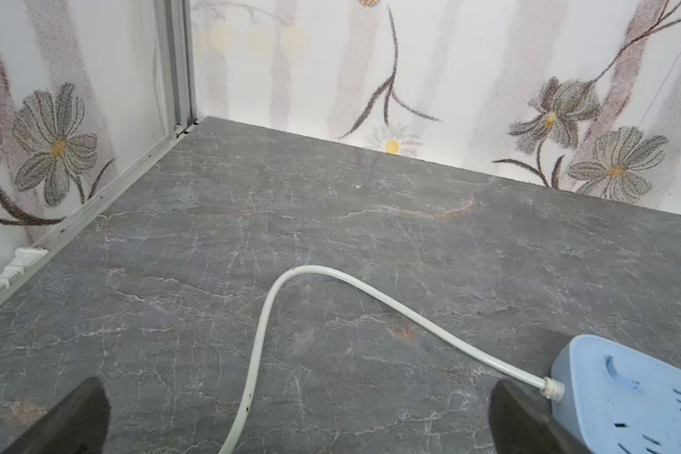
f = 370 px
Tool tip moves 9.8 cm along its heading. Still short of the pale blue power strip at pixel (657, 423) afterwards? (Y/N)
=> N
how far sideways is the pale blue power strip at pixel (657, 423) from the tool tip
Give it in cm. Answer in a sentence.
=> The side-to-side move that centers the gripper on the pale blue power strip at pixel (657, 423) is 19.2 cm right.
